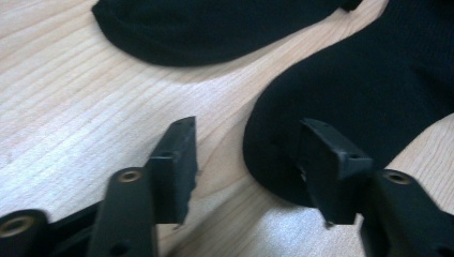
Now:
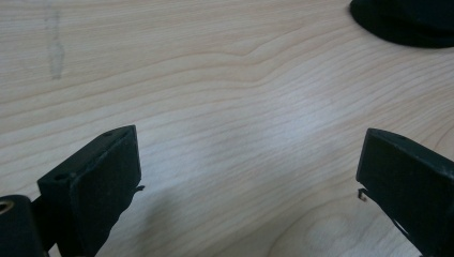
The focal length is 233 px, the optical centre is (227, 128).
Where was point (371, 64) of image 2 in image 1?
[99, 70]
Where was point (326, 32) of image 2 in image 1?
[31, 25]
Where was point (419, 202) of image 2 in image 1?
on the gripper
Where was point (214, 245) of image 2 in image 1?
out of view
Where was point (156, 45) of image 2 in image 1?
out of view
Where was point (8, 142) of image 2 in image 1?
out of view
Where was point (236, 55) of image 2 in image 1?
out of view
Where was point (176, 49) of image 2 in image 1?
out of view
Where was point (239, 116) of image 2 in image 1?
out of view
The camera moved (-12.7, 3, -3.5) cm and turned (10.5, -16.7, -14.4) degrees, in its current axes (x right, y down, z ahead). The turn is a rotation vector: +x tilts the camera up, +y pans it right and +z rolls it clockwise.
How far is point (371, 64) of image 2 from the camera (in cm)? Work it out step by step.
In image 1: (99, 70)
Lens distortion: small
With the camera's turn undone = (99, 70) rotated by (-10.5, 16.7, 14.4) degrees = (190, 99)
Parallax in x = 190 - 371 = -181 px
Pixels from centre = 190 - 227 = -37 px
Depth = (focal length * move right - pixels from centre * move ahead) / parallax = (233 * (-12.7) - (-37) * (-3.5)) / (-181) = (-2959.1 - 129.5) / (-181) = -3088.6 / (-181) = 17.1 cm
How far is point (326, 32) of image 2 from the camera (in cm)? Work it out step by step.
In image 1: (31, 25)
Lens distortion: small
With the camera's turn undone = (31, 25) rotated by (-10.5, 16.7, 14.4) degrees = (153, 56)
Parallax in x = 153 - 326 = -173 px
Pixels from centre = 153 - 227 = -74 px
Depth = (focal length * move right - pixels from centre * move ahead) / parallax = (233 * (-12.7) - (-74) * (-3.5)) / (-173) = (-2959.1 - 259) / (-173) = -3218.1 / (-173) = 18.6 cm
